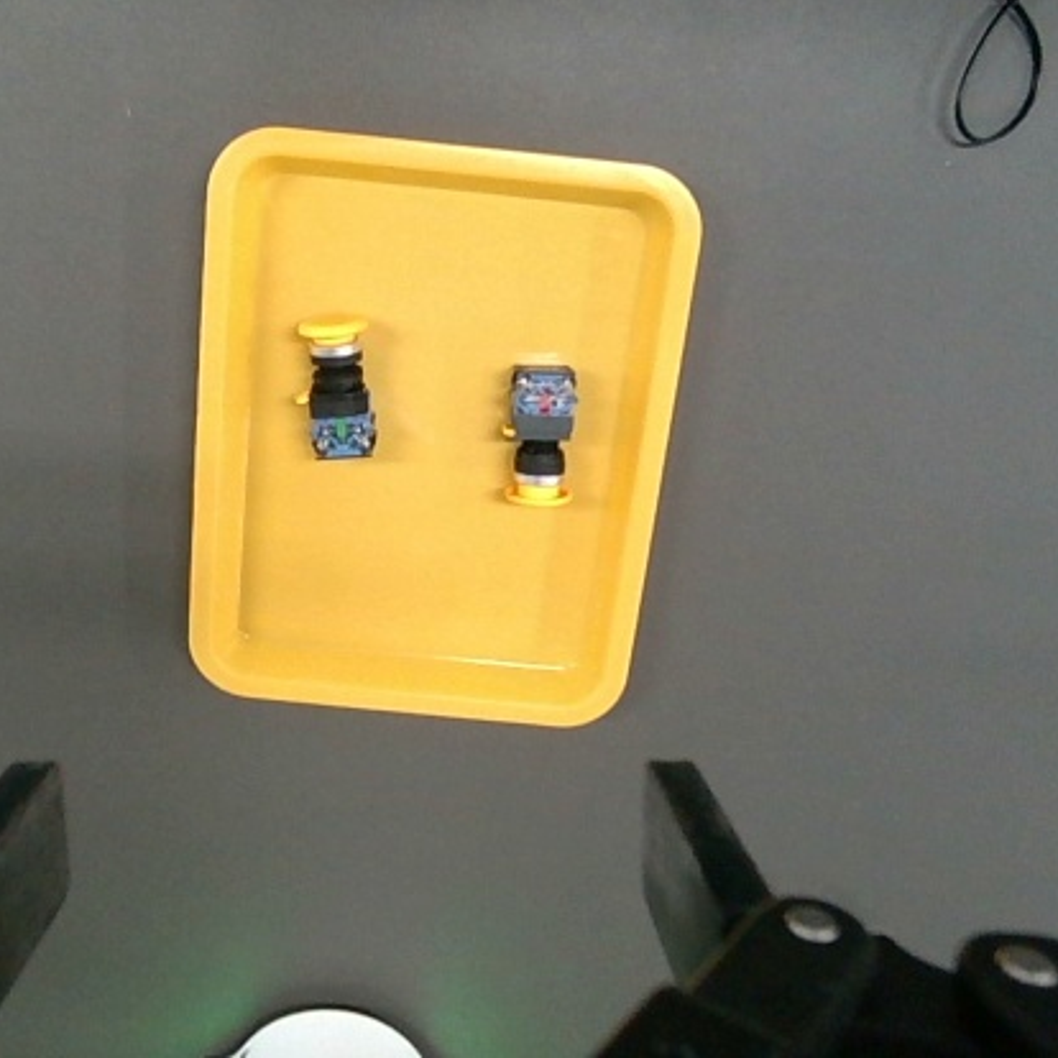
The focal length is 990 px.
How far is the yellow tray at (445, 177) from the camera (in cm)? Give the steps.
Physical span ~ 33.5 cm
Opposite edges: (404, 711), (461, 146)
Apparent span = sqrt((461 - 404)**2 + (711 - 146)**2) = 568 px
Depth = focal length * physical span / apparent span = 990 * 33.5 / 568 = 58.4 cm
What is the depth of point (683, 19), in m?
0.526
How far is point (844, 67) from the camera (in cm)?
53.0
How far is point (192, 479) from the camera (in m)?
0.600
